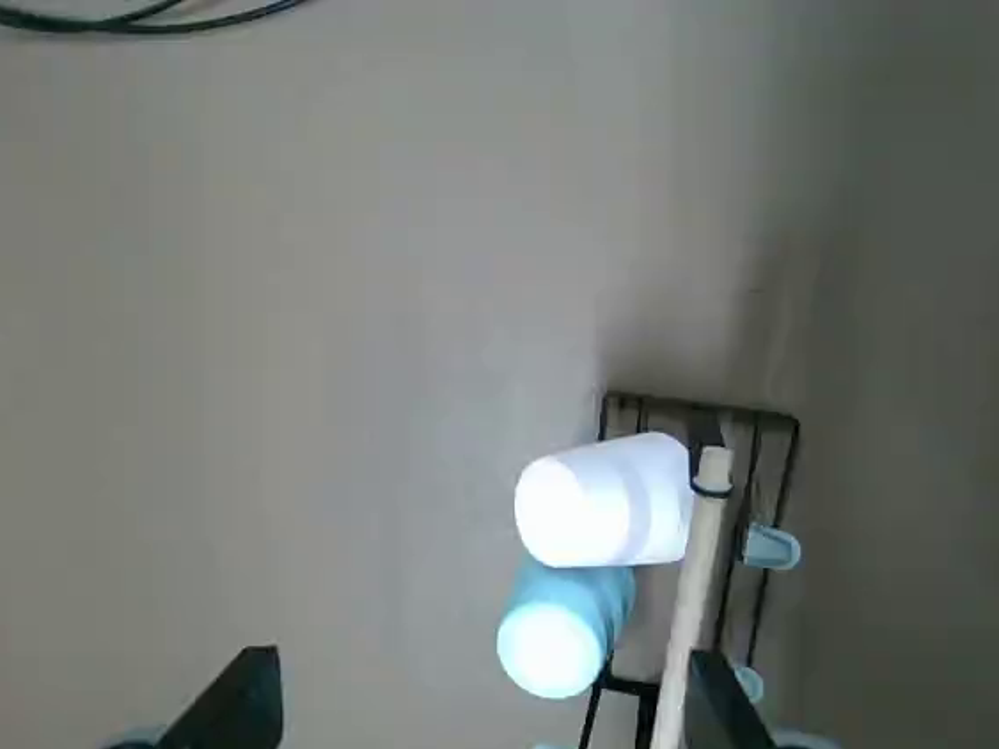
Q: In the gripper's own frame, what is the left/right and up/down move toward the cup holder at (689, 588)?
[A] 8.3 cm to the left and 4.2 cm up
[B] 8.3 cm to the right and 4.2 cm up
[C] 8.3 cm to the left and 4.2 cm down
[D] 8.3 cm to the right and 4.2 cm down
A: D
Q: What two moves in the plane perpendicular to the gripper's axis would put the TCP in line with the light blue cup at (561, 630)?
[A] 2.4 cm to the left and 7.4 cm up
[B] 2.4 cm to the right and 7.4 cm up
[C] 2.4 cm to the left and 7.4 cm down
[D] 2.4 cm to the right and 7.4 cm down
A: D
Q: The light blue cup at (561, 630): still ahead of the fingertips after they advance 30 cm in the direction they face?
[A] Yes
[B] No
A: B
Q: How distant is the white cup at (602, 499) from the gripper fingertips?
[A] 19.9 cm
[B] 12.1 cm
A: A
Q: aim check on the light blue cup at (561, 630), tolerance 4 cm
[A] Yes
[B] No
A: B
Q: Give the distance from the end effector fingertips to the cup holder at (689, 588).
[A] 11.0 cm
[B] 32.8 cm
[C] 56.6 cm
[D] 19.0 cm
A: D
